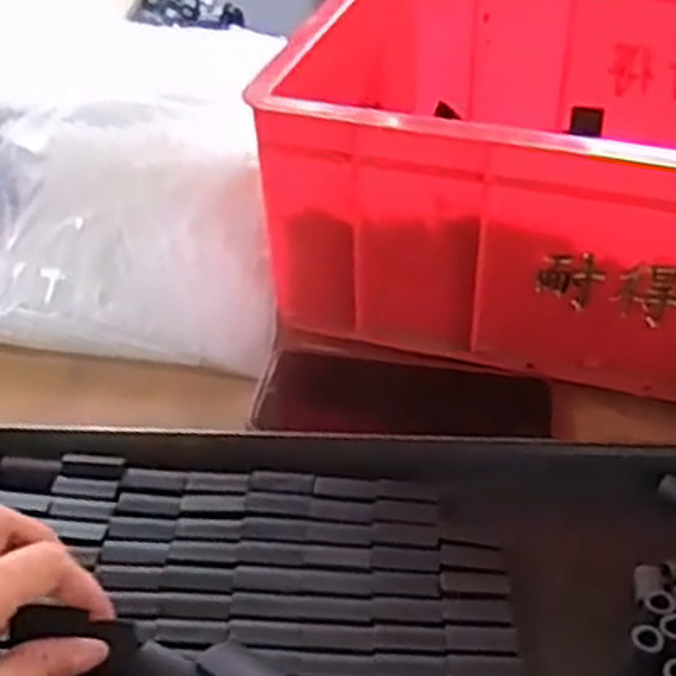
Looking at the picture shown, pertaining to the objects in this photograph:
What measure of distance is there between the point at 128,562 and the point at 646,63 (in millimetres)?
521

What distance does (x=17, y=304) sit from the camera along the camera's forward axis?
60.4 cm

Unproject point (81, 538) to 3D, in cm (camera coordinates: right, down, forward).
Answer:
(-12.0, 9.4, 45.7)

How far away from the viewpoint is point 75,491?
0.488m

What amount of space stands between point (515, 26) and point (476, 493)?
411mm

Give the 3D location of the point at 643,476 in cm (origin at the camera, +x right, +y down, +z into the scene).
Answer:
(15.7, 7.1, 49.0)

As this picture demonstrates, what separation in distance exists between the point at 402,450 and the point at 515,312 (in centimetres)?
11.4

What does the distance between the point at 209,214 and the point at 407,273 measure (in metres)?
0.138

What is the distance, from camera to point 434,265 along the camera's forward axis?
0.557 meters

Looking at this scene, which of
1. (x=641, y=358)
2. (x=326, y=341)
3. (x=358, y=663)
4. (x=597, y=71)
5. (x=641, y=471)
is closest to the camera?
(x=358, y=663)

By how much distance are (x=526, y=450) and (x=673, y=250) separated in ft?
0.416

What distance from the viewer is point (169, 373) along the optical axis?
1.923 ft

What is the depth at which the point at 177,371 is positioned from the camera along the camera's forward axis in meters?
0.587

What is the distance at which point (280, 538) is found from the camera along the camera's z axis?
45.8 centimetres

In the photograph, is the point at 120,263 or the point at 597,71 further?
the point at 597,71

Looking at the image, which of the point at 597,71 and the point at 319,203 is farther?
the point at 597,71

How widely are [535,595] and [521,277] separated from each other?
19.2cm

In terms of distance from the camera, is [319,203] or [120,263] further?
[120,263]

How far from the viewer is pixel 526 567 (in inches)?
17.19

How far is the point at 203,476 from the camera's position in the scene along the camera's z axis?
49.6cm

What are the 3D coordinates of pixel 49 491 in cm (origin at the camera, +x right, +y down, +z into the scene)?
(-14.2, 7.7, 48.8)

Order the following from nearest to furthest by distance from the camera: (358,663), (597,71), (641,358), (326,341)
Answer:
(358,663)
(641,358)
(326,341)
(597,71)

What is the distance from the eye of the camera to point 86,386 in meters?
0.578
